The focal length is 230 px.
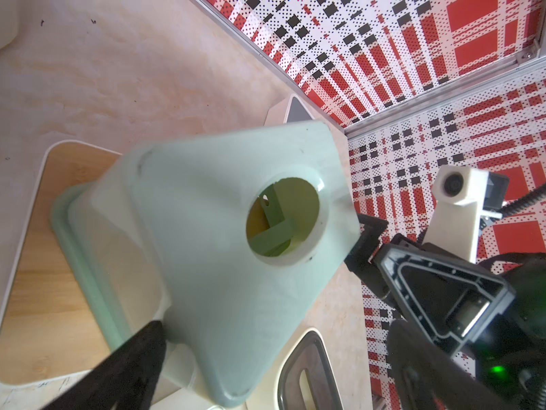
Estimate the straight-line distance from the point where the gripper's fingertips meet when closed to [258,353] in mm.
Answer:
13

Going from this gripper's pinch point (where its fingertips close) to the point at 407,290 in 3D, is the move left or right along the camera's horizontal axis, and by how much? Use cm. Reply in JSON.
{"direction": "right", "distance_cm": 8.6}

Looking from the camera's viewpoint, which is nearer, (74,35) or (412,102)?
(74,35)

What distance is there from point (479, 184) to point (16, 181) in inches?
15.25

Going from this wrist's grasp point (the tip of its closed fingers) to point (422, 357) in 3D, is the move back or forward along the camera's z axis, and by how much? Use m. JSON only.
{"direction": "back", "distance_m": 0.022}

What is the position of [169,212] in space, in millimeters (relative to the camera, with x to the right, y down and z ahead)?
(-38, 3, 85)

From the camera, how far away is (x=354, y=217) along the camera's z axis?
0.20 meters

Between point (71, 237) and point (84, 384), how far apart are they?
10.1 cm

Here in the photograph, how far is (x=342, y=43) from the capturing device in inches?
19.82

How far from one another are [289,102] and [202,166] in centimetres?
35.4

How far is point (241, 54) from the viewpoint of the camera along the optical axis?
0.43m

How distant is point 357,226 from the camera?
20.3cm

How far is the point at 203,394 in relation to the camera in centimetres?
9.0

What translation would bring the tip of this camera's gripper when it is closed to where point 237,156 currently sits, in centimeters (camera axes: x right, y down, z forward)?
(-1.9, -7.2, 1.8)

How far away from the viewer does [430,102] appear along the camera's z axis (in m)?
0.63

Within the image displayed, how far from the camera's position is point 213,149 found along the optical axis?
10.4 cm

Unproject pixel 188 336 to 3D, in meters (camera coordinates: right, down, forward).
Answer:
(-0.031, 0.044, 0.084)

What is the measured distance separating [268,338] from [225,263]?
3.9 cm

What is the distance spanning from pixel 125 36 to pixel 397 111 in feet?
2.24

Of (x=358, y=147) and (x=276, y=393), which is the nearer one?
(x=276, y=393)

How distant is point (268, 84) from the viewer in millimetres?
477

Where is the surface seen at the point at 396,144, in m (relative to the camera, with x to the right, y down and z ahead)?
(0.374, -0.171, 0.693)

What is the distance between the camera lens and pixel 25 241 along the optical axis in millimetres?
126

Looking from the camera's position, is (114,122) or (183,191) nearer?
(183,191)

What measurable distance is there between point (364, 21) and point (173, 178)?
546 millimetres

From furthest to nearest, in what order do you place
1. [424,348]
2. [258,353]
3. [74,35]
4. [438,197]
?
[74,35] > [438,197] > [258,353] > [424,348]

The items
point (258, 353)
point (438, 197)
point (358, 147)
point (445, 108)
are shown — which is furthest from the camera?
point (358, 147)
